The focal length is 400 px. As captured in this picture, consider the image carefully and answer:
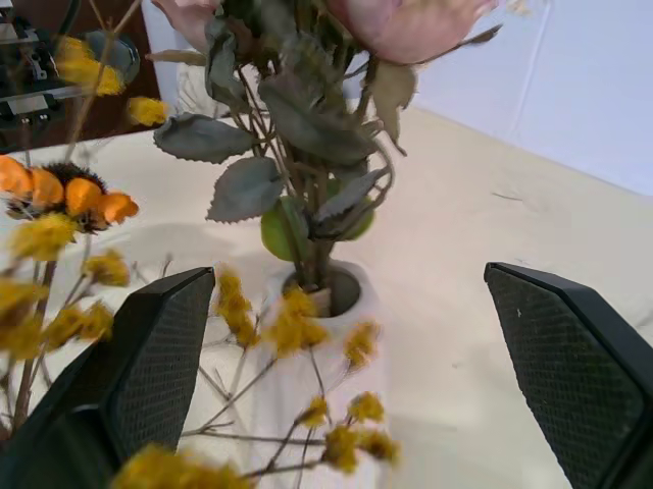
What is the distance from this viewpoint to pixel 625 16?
1.618 feet

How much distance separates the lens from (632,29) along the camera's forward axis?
0.492 meters

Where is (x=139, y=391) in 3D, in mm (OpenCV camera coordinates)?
(-29, 23, 63)

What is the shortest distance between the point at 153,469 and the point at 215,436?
0.219 m

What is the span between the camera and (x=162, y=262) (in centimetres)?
39.4

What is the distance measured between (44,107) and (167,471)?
0.250 metres

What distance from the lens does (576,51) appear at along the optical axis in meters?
0.549

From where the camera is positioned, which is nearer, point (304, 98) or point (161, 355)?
point (161, 355)

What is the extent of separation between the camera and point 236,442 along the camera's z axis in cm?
25.2

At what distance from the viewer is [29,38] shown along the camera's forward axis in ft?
0.728

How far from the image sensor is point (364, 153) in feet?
0.437

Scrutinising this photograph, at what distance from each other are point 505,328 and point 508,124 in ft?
2.200

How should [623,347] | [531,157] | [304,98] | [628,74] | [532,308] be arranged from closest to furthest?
[623,347] → [532,308] → [304,98] → [628,74] → [531,157]

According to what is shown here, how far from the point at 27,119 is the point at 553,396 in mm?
284

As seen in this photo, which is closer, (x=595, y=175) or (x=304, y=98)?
(x=304, y=98)

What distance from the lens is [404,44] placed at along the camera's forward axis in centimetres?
11.5

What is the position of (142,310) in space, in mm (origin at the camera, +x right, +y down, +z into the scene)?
(-33, 12, 73)

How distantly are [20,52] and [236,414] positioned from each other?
25.1 centimetres

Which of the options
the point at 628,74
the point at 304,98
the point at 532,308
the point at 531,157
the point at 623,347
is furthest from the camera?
the point at 531,157

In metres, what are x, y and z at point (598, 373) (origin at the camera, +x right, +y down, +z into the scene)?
(0.044, 0.021, 0.063)

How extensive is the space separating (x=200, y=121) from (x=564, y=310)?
13.0cm

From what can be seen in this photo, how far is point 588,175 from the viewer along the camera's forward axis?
585mm

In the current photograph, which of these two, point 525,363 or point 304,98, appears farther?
point 304,98
